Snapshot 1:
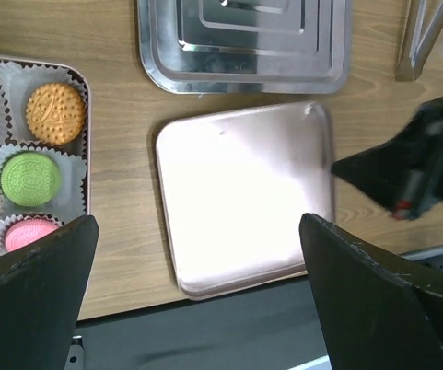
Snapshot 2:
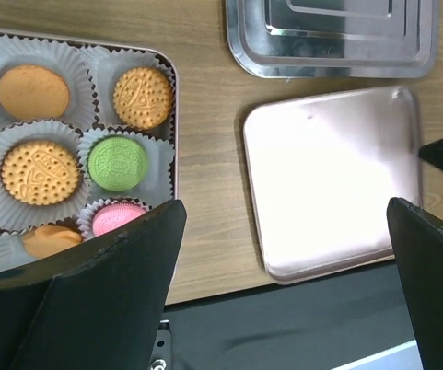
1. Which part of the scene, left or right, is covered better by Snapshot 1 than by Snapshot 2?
right
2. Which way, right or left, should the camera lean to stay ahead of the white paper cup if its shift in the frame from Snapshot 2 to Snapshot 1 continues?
left
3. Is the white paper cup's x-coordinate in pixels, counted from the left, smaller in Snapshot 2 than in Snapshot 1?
no
